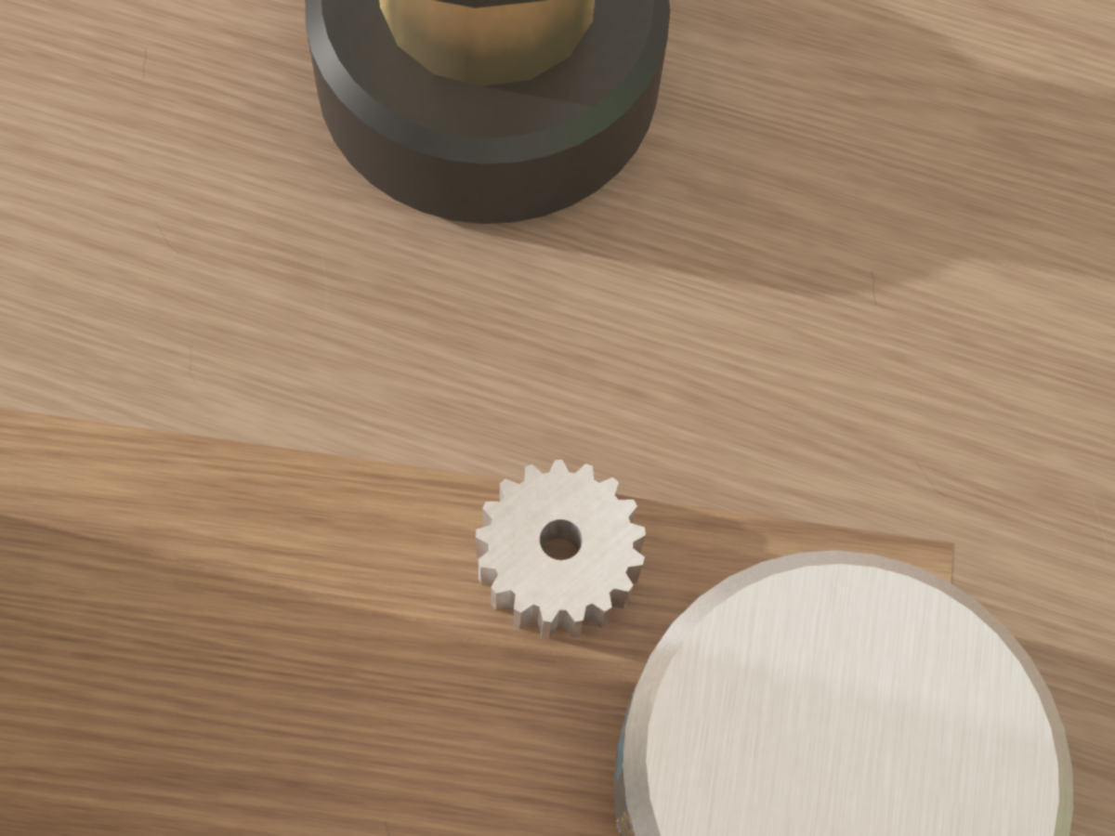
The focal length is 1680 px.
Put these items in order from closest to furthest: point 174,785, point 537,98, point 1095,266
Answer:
1. point 174,785
2. point 537,98
3. point 1095,266

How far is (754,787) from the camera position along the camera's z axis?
309 millimetres

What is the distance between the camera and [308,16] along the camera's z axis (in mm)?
372

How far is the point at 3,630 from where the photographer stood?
1.150ft

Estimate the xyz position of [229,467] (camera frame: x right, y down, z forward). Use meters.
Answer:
(-0.071, 0.011, 0.366)

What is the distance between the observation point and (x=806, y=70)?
0.409 metres

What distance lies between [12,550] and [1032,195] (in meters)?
0.246

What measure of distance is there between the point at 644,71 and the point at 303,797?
0.171m

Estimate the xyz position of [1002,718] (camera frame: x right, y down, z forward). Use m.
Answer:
(0.084, 0.057, 0.316)

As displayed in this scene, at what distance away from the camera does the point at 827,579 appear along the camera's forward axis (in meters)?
0.325

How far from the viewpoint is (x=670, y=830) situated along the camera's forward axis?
1.003 feet

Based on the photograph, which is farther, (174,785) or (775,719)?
(174,785)

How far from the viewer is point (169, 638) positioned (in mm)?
351

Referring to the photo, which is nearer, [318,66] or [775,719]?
[775,719]

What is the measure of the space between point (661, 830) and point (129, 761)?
11.2cm

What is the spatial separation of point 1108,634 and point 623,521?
0.108 m

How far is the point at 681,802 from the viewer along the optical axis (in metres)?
0.308
